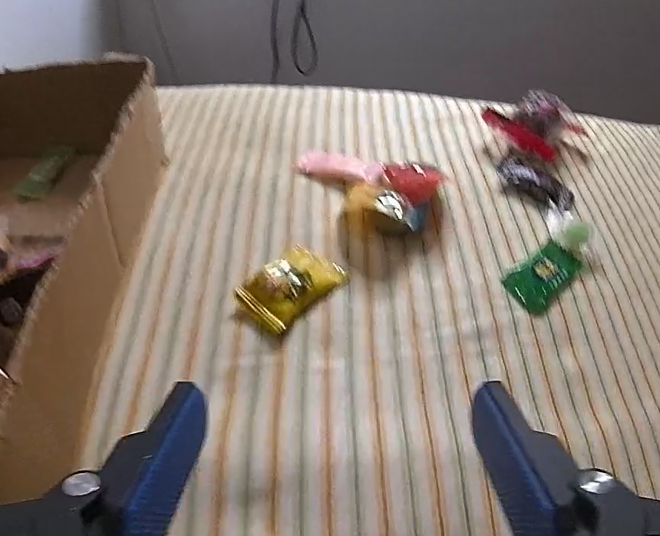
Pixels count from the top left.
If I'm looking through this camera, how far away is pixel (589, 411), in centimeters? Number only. 17.4
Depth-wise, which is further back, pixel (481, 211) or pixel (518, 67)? pixel (518, 67)
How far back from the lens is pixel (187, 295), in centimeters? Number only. 20.3
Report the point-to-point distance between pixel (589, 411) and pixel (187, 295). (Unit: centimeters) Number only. 18.3
